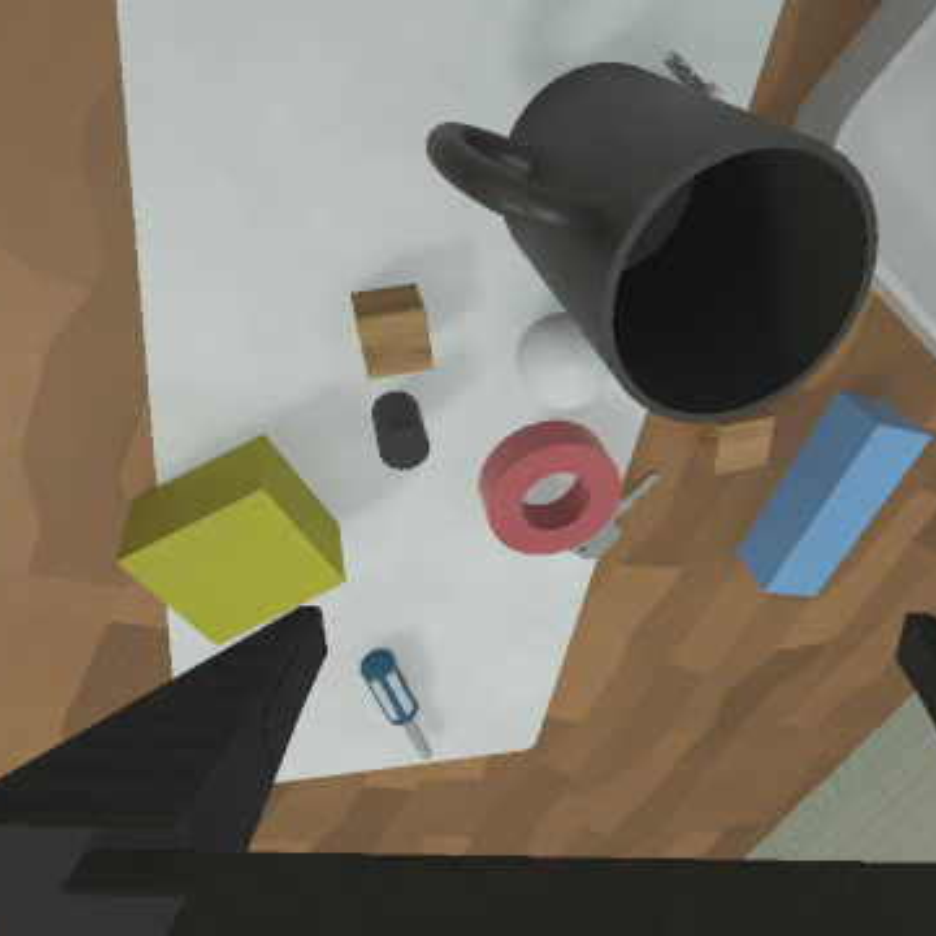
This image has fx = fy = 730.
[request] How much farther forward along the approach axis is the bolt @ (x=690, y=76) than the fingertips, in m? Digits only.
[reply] 0.166
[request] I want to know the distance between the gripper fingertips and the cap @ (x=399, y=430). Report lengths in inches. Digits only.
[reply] 6.0
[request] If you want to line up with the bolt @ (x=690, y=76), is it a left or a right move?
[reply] right
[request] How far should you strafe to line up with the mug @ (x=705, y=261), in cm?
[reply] right by 4.1
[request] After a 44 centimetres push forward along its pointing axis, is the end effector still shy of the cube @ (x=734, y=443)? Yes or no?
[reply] no
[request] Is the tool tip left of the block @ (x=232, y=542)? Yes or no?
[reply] no
